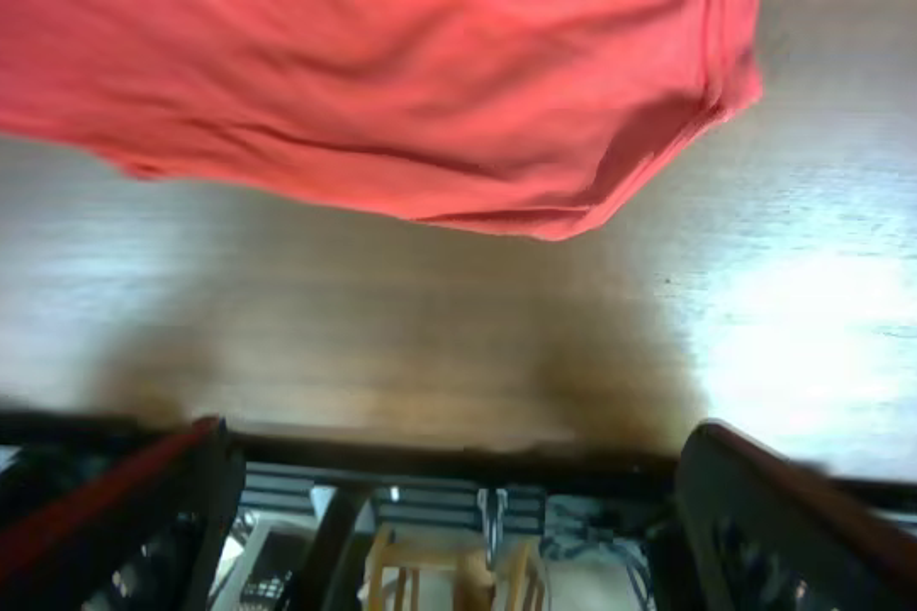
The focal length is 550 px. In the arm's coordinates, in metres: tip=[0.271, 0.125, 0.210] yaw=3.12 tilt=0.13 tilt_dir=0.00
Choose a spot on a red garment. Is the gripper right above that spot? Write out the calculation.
Red garment: at (484, 116)
Going straight down, the gripper lands at: (515, 198)
Gap right in the image ≈ -0.017 m
Gap up in the image ≈ 0.042 m
Image right, in the arm's axes = (cos(yaw), sin(yaw)) = (cos(3.12), sin(3.12)) = (-1.000, 0.022)
Image up, in the arm's axes = (-sin(yaw), cos(yaw)) = (-0.022, -1.000)
Move = gap right × image right + gap up × image up = -0.017 × (-1.000, 0.022) + 0.042 × (-0.022, -1.000) = (0.016, -0.042) m
Target = tip + move = (0.271, 0.125) + (0.016, -0.042) = (0.287, 0.083) m
Distance to move = √(0.016² + (-0.042)²) = 0.045 m
Lined up (within 0.02 m)? 0.045 ≥ 0.02, so no
